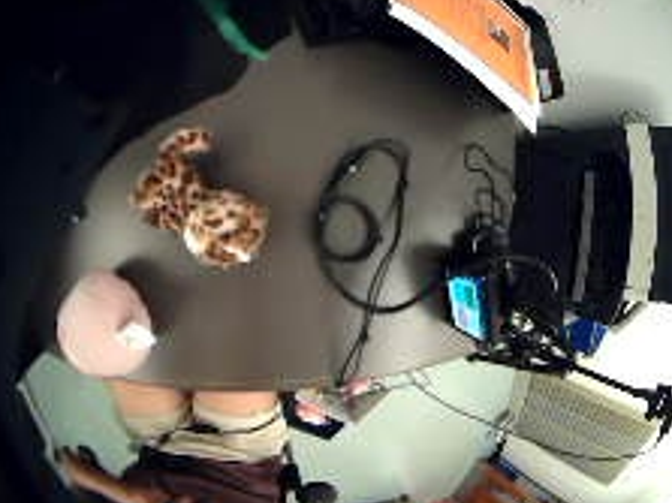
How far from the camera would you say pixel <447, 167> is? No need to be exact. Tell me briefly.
About 0.31m from the camera.
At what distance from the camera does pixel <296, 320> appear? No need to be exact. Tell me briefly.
It's roughly 0.29m from the lens.
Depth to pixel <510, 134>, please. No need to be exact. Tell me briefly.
Close to 0.34m.
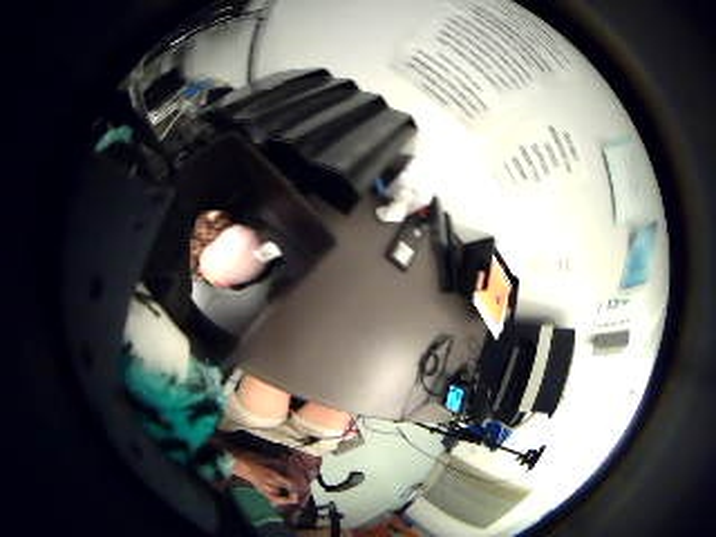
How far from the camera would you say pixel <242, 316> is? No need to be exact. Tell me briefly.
About 0.28m from the camera.
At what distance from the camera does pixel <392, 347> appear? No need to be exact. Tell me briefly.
It's roughly 0.46m from the lens.
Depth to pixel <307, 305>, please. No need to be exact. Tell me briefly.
Close to 0.39m.
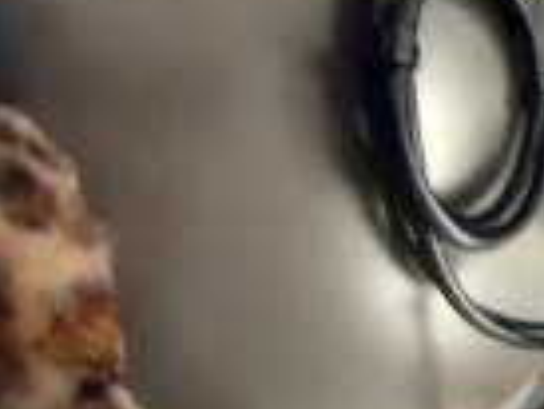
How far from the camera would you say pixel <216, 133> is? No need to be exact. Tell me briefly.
About 0.07m from the camera.
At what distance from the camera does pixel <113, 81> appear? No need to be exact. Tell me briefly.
It's roughly 0.06m from the lens.
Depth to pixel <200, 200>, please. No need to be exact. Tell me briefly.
Close to 0.07m.
